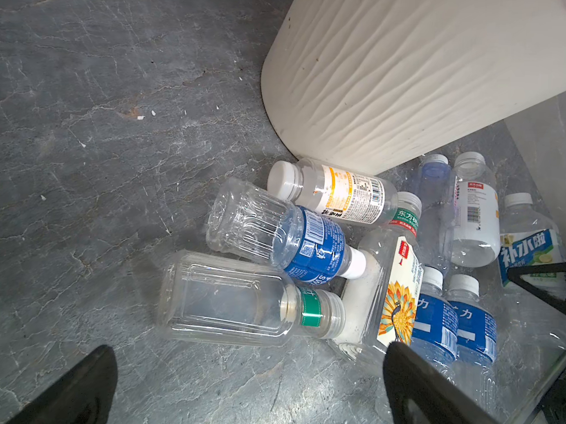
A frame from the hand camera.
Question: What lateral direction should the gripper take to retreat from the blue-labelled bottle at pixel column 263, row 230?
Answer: left

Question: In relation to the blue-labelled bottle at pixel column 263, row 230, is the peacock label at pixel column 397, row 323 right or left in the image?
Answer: right

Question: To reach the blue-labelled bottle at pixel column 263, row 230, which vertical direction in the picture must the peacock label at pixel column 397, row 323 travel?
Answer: up

